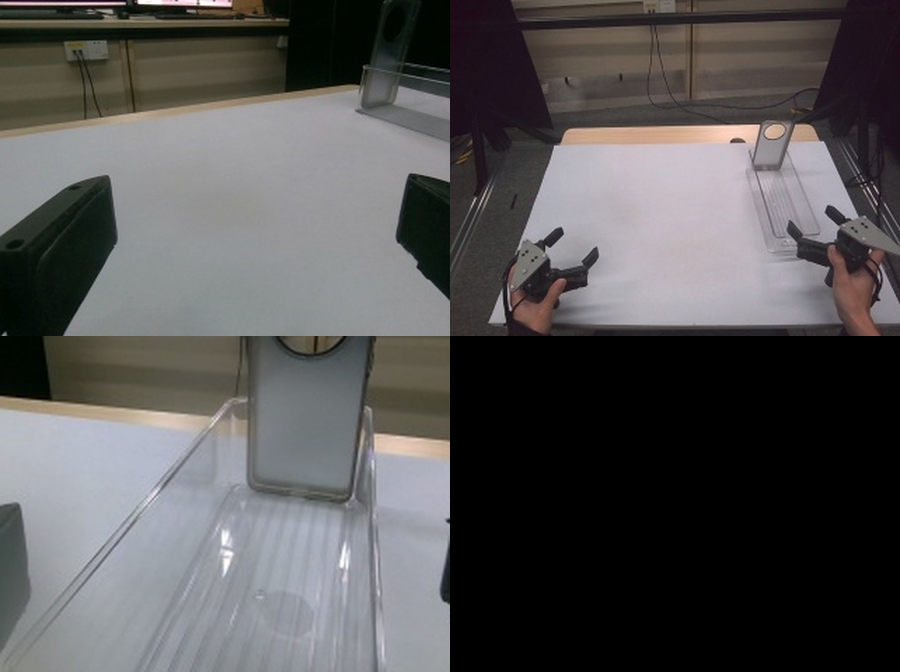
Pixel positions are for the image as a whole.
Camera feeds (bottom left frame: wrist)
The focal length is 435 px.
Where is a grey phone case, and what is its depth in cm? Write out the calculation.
Position in the image: (313, 375)
Endpoints: (249, 375), (369, 375)
Size in pixels = 369 - 249 = 120 px
Real size: about 7.8 cm
Depth = focal length * real size / size in pixels = 435 * 7.8 / 120 = 28.3 cm
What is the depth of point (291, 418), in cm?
30.6
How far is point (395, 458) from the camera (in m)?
0.382
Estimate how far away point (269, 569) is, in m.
0.261
